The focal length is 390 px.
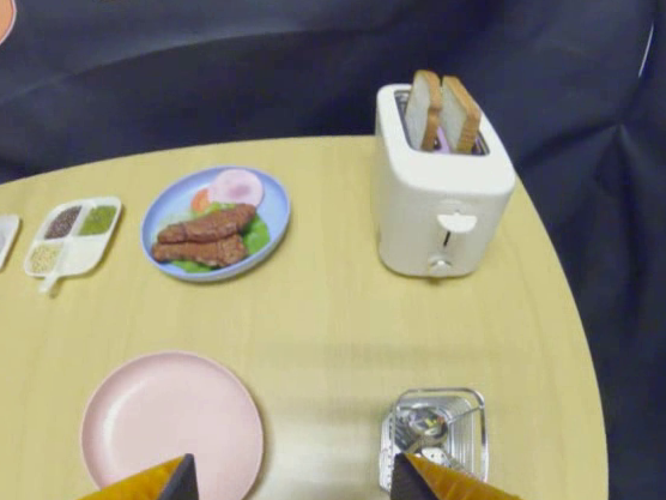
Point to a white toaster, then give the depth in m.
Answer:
[440, 188], 0.334 m

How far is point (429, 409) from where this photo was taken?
0.324 m

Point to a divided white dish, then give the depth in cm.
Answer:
[73,236], 49.5 cm

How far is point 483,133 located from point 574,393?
13.75 inches

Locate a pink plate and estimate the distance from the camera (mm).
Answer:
(168, 422), 337 mm

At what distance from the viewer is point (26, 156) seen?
2.190 ft

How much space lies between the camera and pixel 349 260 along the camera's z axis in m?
0.486

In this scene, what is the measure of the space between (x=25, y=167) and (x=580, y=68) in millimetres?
1257

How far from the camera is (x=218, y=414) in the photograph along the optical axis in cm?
34.6

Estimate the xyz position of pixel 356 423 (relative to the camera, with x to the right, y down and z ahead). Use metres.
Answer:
(0.026, 0.196, 0.347)

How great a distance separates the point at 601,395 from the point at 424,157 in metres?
0.988

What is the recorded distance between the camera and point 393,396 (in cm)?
36.7

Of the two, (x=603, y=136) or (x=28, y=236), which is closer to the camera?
(x=28, y=236)

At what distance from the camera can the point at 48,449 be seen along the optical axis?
0.300m

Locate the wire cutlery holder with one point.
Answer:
[434,432]

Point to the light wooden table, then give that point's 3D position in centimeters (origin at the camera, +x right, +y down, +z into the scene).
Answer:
[318,326], at (-1.6, 9.8, 42.4)

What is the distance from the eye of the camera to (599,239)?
84.5 cm

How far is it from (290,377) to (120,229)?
14.68 inches

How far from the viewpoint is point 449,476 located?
0.107 metres

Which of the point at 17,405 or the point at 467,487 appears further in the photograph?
the point at 17,405

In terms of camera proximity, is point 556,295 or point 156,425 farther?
point 556,295

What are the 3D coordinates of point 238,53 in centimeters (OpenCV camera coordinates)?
(-15.4, -40.6, 58.5)
